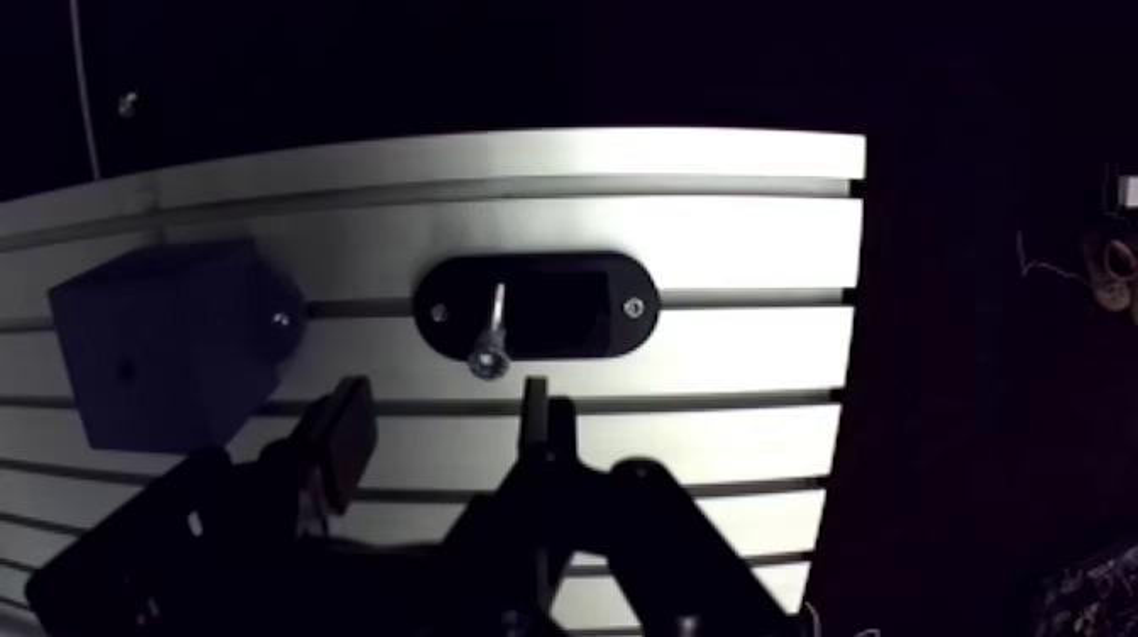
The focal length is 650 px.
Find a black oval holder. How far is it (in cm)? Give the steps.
Pixel: (583, 295)
Opposite edges: (413, 310), (659, 303)
Apparent size = sqrt((659 - 413)^2 + (310 - 303)^2) = 246 px
True size: about 10.3 cm
Depth = focal length * true size / apparent size = 650 * 10.3 / 246 = 27.2 cm
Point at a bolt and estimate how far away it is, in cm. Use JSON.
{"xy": [634, 305], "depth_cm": 26.8}
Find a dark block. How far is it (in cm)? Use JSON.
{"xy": [180, 319], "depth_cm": 21.2}
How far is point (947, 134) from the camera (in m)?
1.151
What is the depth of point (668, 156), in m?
0.258
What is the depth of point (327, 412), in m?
0.151
